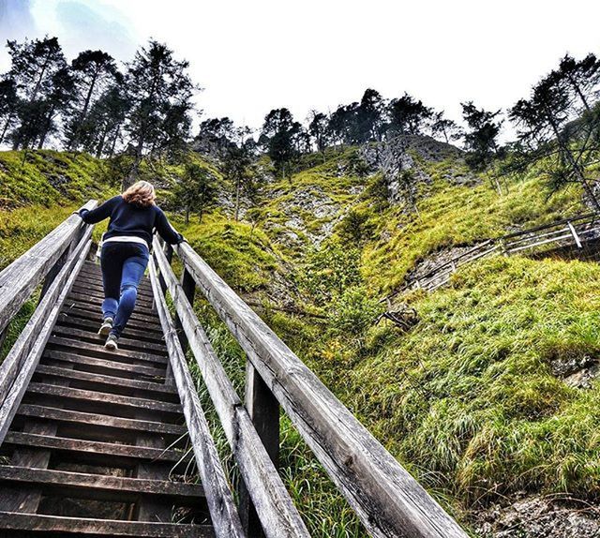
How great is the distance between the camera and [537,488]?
3.96m

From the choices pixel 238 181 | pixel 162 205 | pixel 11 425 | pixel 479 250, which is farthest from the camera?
pixel 238 181

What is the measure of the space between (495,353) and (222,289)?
6.00 m

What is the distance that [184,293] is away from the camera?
348 cm

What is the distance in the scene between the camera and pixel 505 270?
495 inches

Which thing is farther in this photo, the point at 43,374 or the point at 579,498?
the point at 579,498

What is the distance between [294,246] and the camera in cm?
3047

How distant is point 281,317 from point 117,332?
687 cm

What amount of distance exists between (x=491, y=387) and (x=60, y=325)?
19.3ft

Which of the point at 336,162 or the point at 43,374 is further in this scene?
the point at 336,162

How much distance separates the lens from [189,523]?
7.00 ft

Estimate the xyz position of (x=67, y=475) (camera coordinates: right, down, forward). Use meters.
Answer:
(-1.23, 1.09, 2.01)

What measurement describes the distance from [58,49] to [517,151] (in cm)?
4176

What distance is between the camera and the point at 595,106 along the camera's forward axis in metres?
15.0

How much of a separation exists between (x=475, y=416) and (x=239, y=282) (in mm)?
8489

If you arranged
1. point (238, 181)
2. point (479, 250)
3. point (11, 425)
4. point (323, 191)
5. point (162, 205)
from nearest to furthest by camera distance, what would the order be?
point (11, 425), point (479, 250), point (162, 205), point (238, 181), point (323, 191)

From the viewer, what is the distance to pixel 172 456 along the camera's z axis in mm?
2463

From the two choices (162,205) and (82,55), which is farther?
(82,55)

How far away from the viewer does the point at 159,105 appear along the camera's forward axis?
2031cm

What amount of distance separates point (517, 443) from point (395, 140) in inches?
1971

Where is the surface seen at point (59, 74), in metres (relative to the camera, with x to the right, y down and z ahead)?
(-23.05, -18.64, 36.38)

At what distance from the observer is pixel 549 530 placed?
3486 mm

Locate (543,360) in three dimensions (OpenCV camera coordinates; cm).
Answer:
(396, 149, 617)
